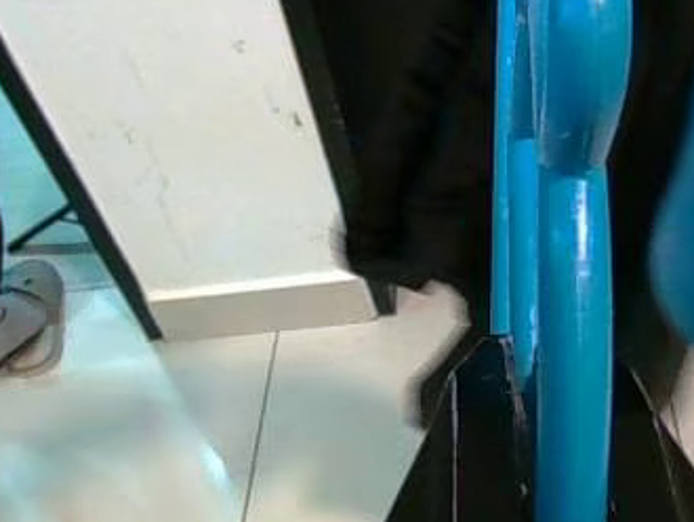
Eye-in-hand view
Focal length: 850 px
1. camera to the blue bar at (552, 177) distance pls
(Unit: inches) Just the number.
2.6
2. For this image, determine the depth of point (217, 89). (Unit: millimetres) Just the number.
1007
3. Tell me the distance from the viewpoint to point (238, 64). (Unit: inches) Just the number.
38.7
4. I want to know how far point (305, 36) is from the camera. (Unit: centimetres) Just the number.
94.6
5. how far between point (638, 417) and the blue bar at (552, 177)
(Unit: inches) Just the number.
1.1
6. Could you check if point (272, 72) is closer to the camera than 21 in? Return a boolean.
False
